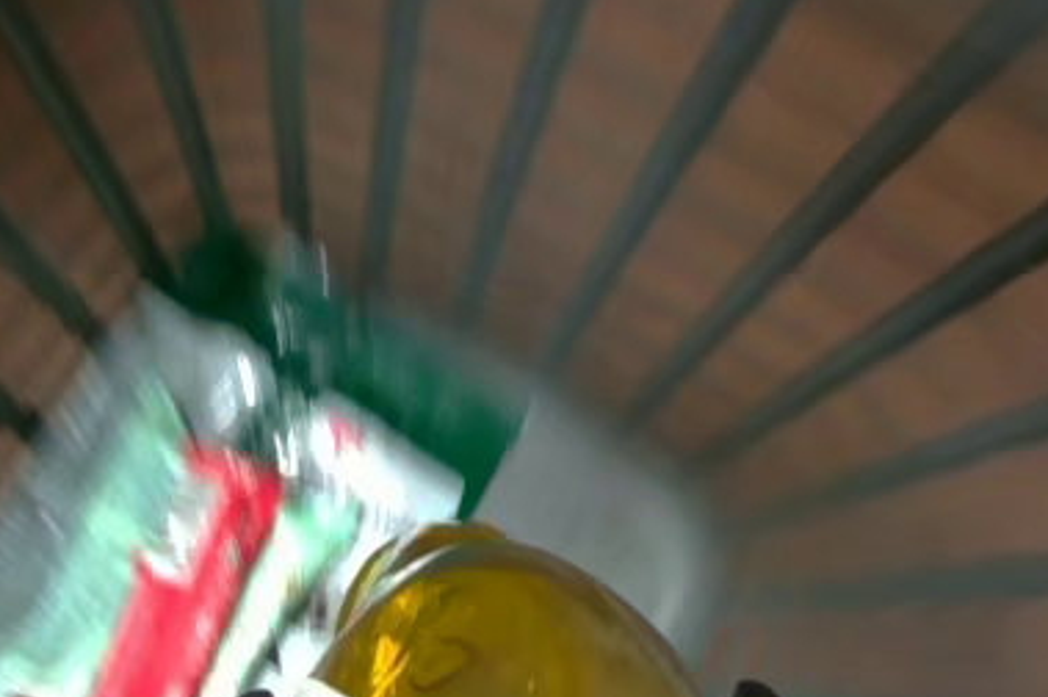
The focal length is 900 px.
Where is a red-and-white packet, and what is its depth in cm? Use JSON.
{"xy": [194, 565], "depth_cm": 26.8}
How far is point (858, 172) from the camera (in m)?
0.182
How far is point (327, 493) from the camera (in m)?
0.299
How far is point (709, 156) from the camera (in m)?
0.199
